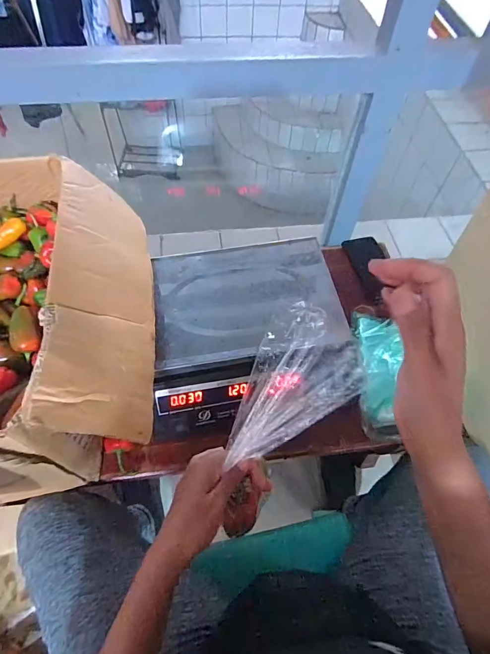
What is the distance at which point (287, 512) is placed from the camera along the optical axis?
1.007m

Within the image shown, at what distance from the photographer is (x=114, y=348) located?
1.543 feet

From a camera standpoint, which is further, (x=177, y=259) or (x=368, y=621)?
(x=177, y=259)

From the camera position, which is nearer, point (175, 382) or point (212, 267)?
point (175, 382)

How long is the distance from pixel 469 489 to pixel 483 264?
1.158 ft

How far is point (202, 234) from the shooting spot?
129.5cm

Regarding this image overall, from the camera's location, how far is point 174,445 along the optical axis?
60.4 cm

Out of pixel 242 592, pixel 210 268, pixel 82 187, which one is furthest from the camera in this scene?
pixel 210 268

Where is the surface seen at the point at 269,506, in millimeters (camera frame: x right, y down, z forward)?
(65, 486, 1015)

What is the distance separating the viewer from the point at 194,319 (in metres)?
0.621

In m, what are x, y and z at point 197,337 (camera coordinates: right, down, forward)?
(-0.075, 0.016, 0.592)

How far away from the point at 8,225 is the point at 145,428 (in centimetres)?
44.5

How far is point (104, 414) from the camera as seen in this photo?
42.9 centimetres

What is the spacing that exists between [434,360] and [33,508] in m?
0.550

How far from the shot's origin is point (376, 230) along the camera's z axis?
1316mm

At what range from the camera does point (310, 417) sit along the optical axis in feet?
1.252

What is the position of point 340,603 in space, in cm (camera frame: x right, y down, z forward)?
(11.7, 33.8, 45.9)

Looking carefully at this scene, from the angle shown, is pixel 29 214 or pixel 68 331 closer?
pixel 68 331

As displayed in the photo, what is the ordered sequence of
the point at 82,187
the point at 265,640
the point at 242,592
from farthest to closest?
the point at 82,187 → the point at 242,592 → the point at 265,640

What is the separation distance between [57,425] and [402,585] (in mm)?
453

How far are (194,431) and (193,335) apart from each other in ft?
0.509

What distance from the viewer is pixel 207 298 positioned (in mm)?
629

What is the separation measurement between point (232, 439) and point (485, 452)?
45.3 centimetres
